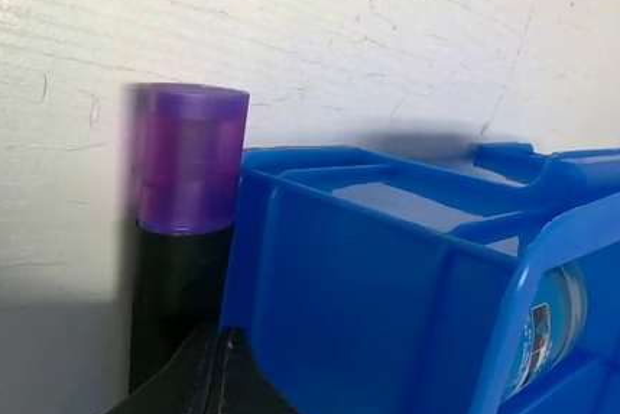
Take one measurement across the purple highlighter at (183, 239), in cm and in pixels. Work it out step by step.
Physical size ≈ 2.3 cm
Edges: (139, 236), (230, 243)
Apparent size = sqrt((230 - 139)^2 + (243 - 236)^2) = 91 px
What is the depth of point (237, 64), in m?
0.146
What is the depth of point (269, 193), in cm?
14.4
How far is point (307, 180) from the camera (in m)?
0.146
